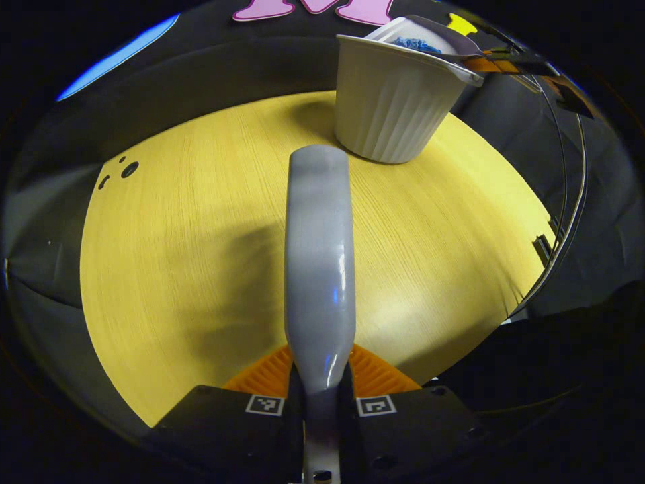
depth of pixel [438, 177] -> 34.0 centimeters
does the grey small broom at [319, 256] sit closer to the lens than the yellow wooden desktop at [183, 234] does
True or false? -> true
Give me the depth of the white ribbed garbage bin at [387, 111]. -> 22.9 centimeters
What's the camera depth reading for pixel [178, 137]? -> 33.6 centimeters
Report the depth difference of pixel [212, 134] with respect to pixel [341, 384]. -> 25.4 centimeters
